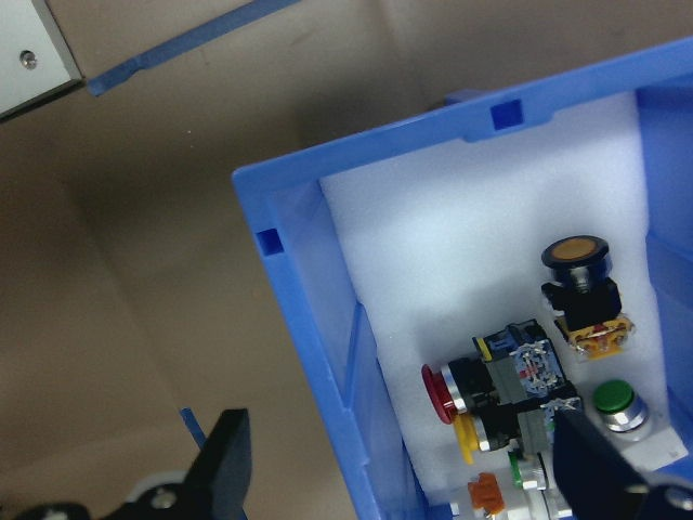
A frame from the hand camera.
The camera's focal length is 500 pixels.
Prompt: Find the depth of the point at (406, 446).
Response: 35.0 centimetres.

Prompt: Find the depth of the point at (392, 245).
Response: 30.4 centimetres.

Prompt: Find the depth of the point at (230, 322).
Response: 36.1 centimetres.

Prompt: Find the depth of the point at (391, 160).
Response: 28.8 centimetres.

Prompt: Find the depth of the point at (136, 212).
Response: 34.0 centimetres.

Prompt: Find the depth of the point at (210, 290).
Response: 35.4 centimetres.

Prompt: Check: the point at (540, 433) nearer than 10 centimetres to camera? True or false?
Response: False.

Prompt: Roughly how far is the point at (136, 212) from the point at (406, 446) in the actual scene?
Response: 24.6 centimetres.

